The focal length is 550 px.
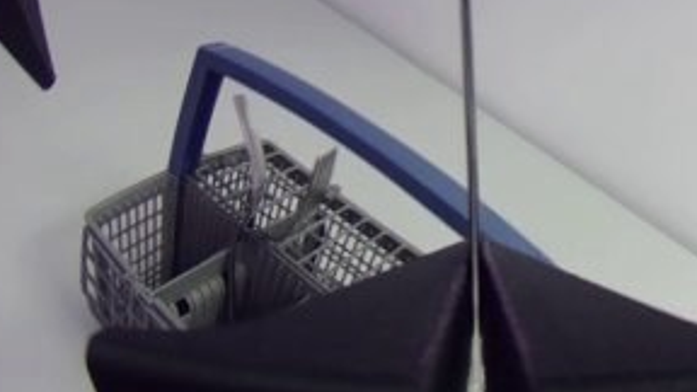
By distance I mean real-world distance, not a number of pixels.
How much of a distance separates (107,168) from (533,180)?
507 mm

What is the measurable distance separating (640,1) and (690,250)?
1.175 feet

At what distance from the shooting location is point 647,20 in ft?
2.00

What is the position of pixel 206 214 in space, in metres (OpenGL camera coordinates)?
(-0.085, -0.013, -0.323)

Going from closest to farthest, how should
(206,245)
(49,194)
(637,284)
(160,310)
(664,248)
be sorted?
(160,310), (206,245), (49,194), (637,284), (664,248)

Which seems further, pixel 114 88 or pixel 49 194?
pixel 114 88

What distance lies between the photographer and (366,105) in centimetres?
71.8

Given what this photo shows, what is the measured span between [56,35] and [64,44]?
2.8cm

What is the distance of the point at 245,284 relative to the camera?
0.32 m

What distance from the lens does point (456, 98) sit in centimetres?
81.8

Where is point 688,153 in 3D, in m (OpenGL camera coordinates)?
(0.445, 0.045, -0.627)

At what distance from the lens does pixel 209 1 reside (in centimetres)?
82.9

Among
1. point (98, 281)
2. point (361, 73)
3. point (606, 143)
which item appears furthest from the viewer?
point (361, 73)

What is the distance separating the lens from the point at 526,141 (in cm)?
77.0

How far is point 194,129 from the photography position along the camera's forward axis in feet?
0.98

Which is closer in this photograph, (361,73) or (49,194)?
(49,194)

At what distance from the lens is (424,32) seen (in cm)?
85.0

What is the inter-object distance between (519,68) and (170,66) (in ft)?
1.60

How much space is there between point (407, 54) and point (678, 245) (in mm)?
522

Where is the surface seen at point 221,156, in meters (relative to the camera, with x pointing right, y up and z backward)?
(-0.083, 0.024, -0.351)

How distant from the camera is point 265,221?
31.4 cm

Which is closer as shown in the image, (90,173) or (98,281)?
(98,281)

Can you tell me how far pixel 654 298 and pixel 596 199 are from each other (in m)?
0.19
